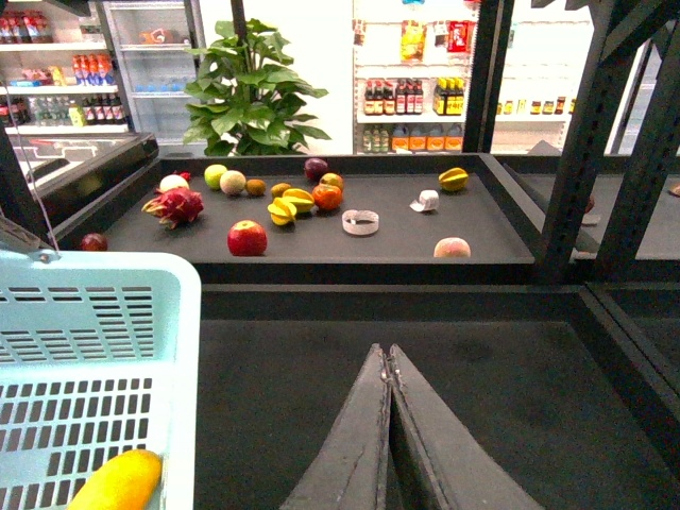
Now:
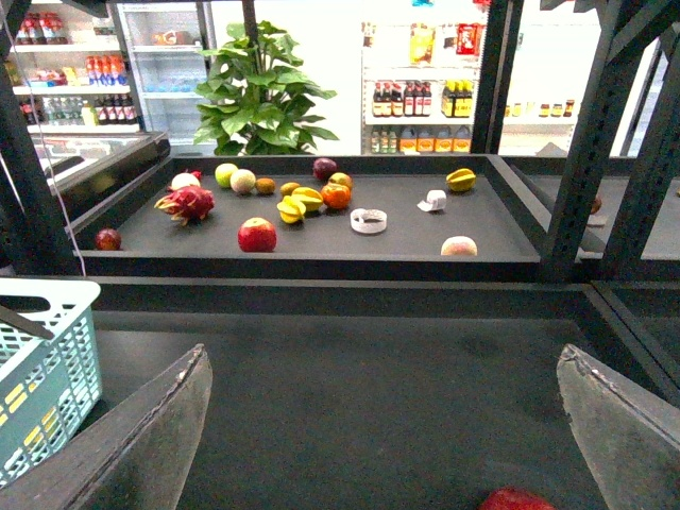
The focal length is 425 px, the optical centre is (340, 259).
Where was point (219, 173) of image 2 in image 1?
[208, 175]
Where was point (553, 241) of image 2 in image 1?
[546, 243]
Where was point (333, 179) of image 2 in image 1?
[324, 179]
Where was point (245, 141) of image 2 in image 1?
[236, 141]
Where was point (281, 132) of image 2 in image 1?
[271, 131]
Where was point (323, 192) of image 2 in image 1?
[314, 193]
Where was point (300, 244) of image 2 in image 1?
[291, 247]
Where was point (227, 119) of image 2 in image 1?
[217, 119]
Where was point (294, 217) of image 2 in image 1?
[285, 219]
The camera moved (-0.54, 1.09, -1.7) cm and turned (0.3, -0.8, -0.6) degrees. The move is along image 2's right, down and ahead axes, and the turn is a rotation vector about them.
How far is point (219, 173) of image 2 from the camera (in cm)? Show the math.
In image 1: (208, 175)
Lens distortion: small
Without the rotation = (208, 175) rotated by (-0.3, 0.8, 0.6) degrees = (215, 176)
Disparity in x = 215 - 219 = -4 px, too small to triangulate
Depth by eye ≈ 140.6 cm
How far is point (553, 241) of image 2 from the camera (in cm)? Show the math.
In image 1: (546, 243)
Lens distortion: small
Without the rotation = (546, 243) rotated by (-0.3, 0.8, 0.6) degrees = (553, 247)
Disparity in y = 247 - 241 = 6 px, too small to triangulate
Depth by eye ≈ 78.2 cm
